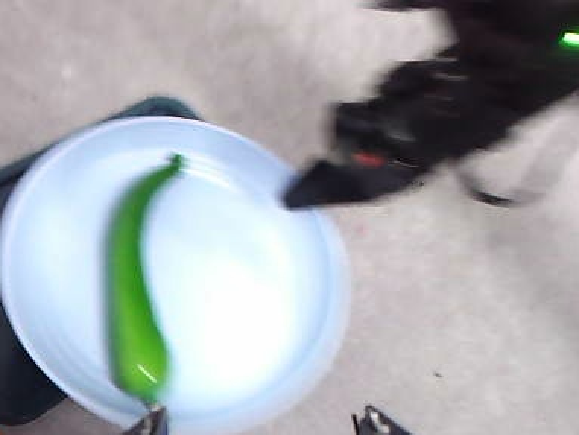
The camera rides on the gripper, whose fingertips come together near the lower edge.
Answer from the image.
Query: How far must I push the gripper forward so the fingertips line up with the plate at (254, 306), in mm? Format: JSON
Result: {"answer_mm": 266}
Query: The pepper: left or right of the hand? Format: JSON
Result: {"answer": "left"}
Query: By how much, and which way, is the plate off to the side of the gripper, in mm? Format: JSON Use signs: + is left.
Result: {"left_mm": 6}
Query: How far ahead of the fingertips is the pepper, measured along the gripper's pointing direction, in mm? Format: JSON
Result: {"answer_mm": 231}
